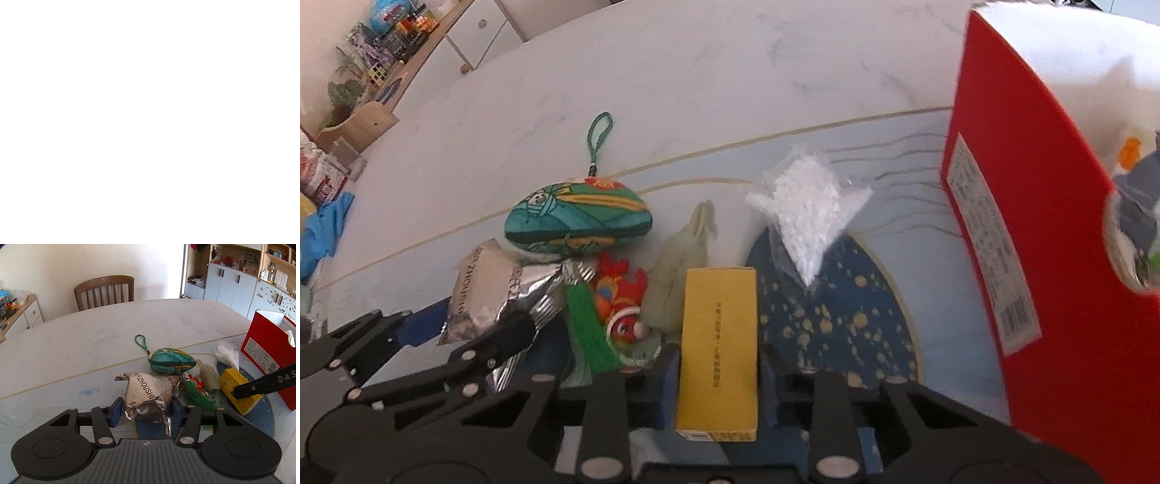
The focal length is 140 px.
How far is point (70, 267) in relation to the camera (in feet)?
2.301

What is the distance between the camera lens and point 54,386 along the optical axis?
0.669 feet

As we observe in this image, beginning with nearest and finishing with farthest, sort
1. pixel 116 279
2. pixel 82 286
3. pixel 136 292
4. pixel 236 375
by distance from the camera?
pixel 236 375, pixel 82 286, pixel 116 279, pixel 136 292

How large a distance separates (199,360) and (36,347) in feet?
1.319

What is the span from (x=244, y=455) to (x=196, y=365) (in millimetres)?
214

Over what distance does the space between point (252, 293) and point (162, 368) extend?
2.187 m

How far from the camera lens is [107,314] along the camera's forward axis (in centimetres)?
39.4

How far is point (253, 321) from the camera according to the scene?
224 millimetres

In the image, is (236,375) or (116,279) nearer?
(236,375)

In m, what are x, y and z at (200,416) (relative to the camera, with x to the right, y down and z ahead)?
(0.036, 0.032, 0.083)

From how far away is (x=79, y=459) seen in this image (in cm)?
4.4

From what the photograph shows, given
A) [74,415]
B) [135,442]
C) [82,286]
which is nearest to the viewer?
[135,442]

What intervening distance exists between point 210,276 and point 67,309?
7.805ft

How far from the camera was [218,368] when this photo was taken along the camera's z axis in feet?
0.791

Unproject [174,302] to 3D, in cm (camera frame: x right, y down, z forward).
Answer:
(10.6, -25.1, 48.2)

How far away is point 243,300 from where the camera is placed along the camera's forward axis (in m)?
1.553

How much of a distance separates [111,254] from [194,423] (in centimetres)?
116.6

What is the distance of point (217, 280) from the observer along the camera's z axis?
1.833 meters

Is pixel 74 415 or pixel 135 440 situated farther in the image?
pixel 74 415

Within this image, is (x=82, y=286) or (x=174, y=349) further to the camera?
(x=82, y=286)

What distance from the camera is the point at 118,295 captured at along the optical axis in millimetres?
985

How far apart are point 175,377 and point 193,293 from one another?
298.5 centimetres

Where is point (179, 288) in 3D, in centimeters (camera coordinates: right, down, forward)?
(32.9, -79.4, 120.2)
